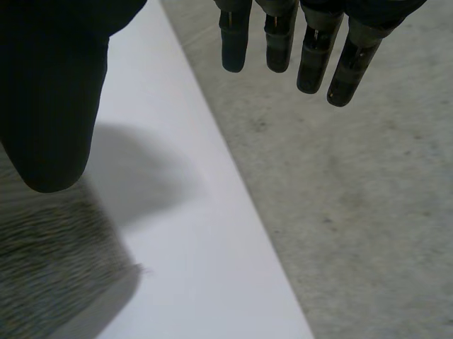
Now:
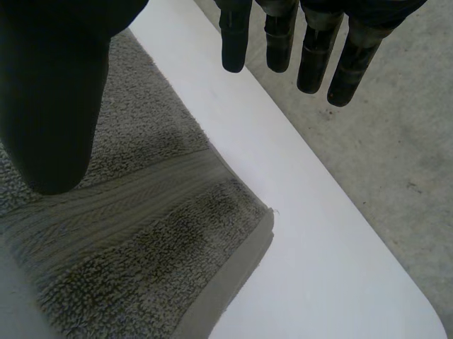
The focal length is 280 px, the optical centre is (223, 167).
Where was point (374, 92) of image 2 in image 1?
[311, 113]
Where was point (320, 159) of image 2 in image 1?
[240, 174]
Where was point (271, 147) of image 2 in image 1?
[184, 144]
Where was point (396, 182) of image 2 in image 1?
[313, 215]
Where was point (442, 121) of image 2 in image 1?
[369, 159]
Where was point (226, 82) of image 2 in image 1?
[149, 54]
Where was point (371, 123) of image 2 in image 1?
[301, 146]
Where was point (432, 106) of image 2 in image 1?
[363, 141]
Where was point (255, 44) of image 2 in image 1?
[198, 26]
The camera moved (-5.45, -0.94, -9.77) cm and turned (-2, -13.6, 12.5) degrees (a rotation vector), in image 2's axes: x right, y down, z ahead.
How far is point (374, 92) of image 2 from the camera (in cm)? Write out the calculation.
Match in image 1: (311, 113)
Lens distortion: small
Corrected for the turn = (311, 113) rotated by (2, 13.6, -12.5) degrees = (375, 69)
Shift in y = 69 − 92 = -23 px
Pixels from centre = 69 − 167 = -98 px
Depth = (focal length × move down − pixels from centre × move ahead) ÷ shift = (280 × (-0.94) − (-98) × (-9.77)) ÷ (-23) = (-263.2 − 957.46) ÷ (-23) = -1220.66 ÷ (-23) = 53.1 cm
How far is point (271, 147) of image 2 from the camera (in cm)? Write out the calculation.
Match in image 1: (184, 144)
Lens distortion: small
Corrected for the turn = (184, 144) rotated by (2, 13.6, -12.5) degrees = (245, 136)
Shift in x = 245 − 271 = -26 px
Pixels from centre = 245 − 223 = 22 px
Depth = (focal length × move right − pixels from centre × move ahead) ÷ shift = (280 × (-5.45) − 22 × (-9.77)) ÷ (-26) = (-1526 − (-214.94)) ÷ (-26) = -1311.06 ÷ (-26) = 50.4 cm
